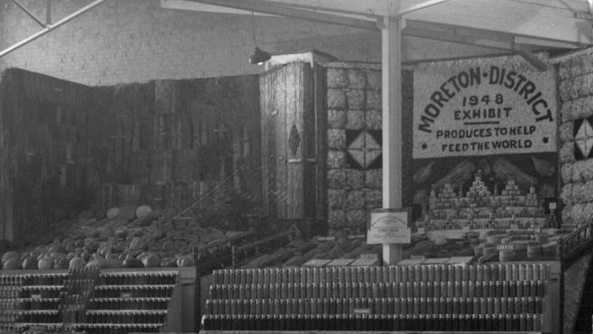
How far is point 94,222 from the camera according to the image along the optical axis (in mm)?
25601

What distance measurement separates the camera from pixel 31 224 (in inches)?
1006

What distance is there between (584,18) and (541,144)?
2.73 m

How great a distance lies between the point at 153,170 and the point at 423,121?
223 inches

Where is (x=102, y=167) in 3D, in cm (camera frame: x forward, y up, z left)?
(2713, 0, 391)

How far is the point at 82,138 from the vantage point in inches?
1053

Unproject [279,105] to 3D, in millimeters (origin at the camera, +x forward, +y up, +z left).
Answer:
(24800, 1135, 315)

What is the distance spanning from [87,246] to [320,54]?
542 centimetres

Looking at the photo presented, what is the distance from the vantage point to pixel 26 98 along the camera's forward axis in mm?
25387

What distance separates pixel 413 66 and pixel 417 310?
7.79 m

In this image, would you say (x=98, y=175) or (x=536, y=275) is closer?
(x=536, y=275)

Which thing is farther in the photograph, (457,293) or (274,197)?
(274,197)

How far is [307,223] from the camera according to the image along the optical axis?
24030mm

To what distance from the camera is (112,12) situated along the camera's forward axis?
28094mm

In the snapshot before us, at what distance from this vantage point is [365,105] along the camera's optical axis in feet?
80.4

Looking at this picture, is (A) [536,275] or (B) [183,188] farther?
(B) [183,188]

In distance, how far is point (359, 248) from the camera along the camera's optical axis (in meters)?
22.3

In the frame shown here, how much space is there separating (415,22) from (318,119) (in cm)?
277

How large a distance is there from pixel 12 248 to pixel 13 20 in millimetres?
7287

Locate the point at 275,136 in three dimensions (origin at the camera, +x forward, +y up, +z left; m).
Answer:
(24.87, 0.57, 0.38)

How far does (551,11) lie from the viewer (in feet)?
80.4
